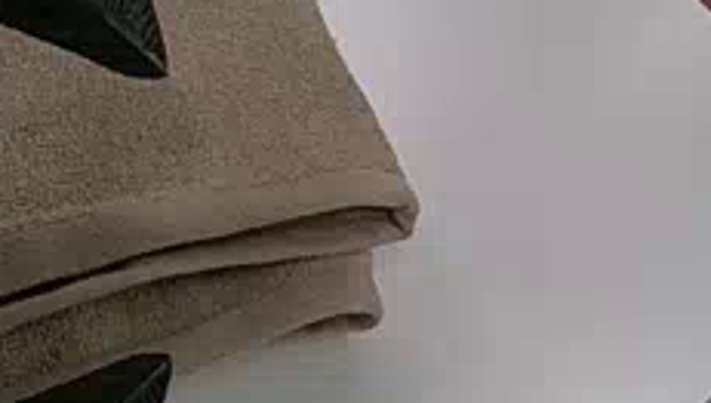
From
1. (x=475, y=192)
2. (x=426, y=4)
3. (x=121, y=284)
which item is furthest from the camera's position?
(x=426, y=4)

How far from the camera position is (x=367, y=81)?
1.141 ft

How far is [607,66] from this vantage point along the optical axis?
42.6 centimetres

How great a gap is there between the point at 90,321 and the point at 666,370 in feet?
0.782

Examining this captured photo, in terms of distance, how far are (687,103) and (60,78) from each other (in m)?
0.375

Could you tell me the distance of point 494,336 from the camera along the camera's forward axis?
0.274m

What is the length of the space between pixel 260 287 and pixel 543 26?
281mm

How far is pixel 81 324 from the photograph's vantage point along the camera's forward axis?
227 millimetres

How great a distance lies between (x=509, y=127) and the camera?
14.13 inches

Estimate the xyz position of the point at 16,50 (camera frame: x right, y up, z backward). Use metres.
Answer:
(-0.127, 0.057, -0.266)

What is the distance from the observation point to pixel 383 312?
262mm

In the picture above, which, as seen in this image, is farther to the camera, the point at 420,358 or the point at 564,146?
the point at 564,146

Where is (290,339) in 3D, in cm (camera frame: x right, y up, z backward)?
(-2.3, -5.1, -24.8)

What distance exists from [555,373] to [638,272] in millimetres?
86

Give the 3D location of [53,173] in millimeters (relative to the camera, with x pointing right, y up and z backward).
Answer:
(-103, 9, -240)

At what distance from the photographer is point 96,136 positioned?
9.96 inches

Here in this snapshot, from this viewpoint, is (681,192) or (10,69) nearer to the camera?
(10,69)

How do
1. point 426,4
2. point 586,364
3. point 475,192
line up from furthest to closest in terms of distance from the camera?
point 426,4 → point 475,192 → point 586,364

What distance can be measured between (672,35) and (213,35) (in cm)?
34.7

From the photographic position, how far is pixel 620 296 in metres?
0.308

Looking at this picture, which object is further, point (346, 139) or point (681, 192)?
point (681, 192)

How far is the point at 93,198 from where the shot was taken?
9.37 inches

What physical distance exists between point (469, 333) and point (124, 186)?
143 mm
